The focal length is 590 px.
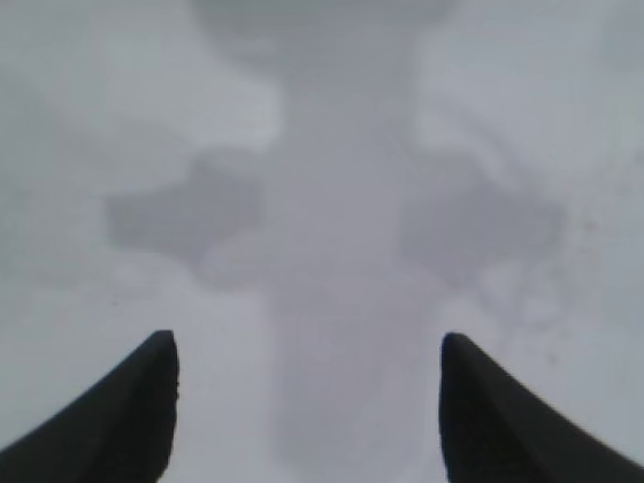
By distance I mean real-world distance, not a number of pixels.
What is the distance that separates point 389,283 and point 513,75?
0.086 meters

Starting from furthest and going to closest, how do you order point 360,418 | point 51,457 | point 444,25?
point 360,418, point 444,25, point 51,457

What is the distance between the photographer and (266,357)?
0.233 m

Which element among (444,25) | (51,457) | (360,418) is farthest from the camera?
(360,418)

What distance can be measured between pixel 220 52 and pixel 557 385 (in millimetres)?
179

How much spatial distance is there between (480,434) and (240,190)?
13.7 centimetres

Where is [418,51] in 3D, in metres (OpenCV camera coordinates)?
(0.033, -0.065, 0.201)

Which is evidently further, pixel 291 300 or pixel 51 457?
pixel 291 300

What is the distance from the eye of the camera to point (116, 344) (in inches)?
9.10

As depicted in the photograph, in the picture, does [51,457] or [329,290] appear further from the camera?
[329,290]

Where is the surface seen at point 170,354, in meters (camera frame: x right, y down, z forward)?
(-0.029, 0.021, 0.112)

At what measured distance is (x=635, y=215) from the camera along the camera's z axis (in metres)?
0.217

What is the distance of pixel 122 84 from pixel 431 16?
0.108m

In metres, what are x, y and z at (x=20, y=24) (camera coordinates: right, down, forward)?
(-0.102, -0.074, 0.198)

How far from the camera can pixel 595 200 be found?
8.48 inches

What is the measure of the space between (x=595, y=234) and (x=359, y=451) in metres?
0.125

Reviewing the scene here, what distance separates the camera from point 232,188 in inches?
8.41

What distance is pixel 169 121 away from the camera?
0.679 feet

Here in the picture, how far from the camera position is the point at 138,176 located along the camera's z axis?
0.697 feet

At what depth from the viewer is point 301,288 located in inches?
8.85

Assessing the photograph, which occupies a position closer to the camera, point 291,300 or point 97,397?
point 97,397

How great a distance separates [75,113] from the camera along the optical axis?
8.12 inches

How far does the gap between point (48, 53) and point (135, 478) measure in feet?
0.522
